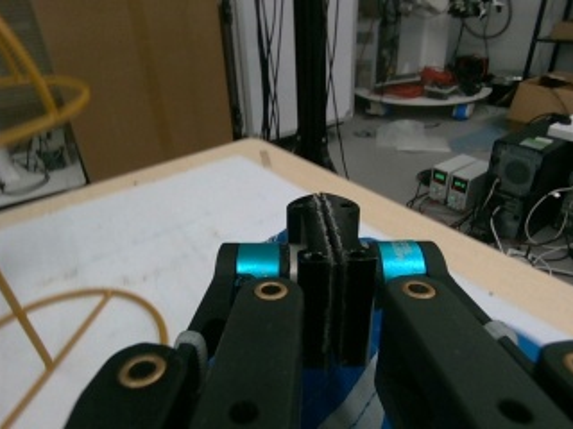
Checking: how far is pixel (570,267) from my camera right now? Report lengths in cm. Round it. In camera coordinates, pixel (570,267) has a depth of 133 cm.
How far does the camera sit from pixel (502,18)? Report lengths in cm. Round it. From the viewpoint of this photo, pixel (502,18) is 288 cm away.
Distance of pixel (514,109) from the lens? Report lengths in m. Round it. Pixel (514,109) appears at a camera distance of 2.32 m.
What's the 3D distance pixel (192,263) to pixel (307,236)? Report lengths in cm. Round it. The direct distance between pixel (192,263) and pixel (307,236) works out to 28 cm.
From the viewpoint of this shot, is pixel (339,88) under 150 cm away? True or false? False
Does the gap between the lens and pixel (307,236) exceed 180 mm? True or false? False
